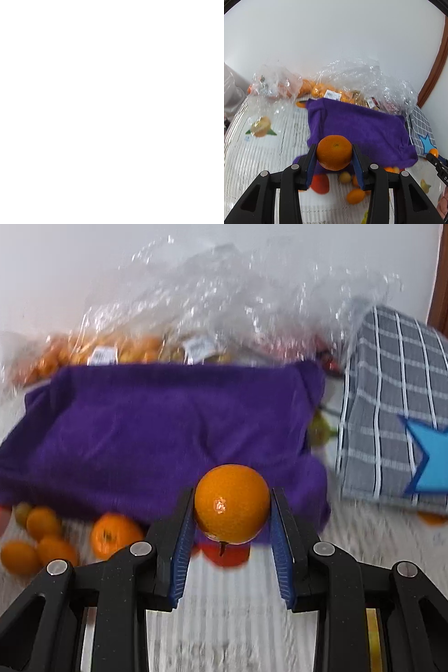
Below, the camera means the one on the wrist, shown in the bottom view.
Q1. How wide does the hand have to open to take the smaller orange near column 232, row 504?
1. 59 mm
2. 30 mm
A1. 2. 30 mm

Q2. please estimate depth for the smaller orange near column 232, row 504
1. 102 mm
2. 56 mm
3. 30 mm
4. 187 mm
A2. 1. 102 mm

